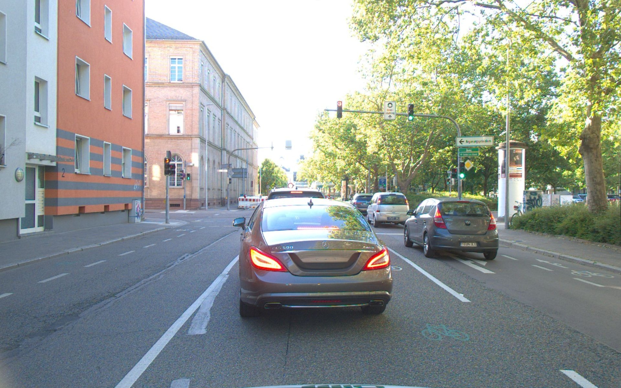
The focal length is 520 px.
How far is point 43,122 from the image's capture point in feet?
56.6

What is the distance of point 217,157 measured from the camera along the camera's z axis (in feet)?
176

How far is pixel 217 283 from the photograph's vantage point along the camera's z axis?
9024mm

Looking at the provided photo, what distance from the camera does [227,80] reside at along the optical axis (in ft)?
188

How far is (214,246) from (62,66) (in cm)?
854

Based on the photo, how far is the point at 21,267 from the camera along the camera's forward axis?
11.3m

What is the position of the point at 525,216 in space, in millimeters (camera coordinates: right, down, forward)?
(8587, 996, 21355)

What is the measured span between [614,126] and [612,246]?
5.35m

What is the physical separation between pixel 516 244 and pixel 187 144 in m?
32.6

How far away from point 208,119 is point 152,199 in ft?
31.7

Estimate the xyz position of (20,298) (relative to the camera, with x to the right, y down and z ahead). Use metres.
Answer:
(-4.43, 1.54, 7.84)

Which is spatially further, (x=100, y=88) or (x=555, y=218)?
(x=100, y=88)

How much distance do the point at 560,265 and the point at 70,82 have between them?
16.8 metres

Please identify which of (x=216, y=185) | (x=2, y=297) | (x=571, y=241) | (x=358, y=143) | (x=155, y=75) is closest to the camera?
(x=2, y=297)

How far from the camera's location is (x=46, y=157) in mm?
16056

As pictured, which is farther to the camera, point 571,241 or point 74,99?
point 74,99

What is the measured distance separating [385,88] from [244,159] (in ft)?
88.7

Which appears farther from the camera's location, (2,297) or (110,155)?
(110,155)

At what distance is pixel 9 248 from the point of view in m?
13.7

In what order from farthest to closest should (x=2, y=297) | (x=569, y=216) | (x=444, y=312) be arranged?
(x=569, y=216), (x=2, y=297), (x=444, y=312)

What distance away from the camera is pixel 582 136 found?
56.7 ft

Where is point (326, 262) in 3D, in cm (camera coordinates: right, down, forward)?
(12, 74, 568)

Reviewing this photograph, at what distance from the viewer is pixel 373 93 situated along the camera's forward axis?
4844 cm
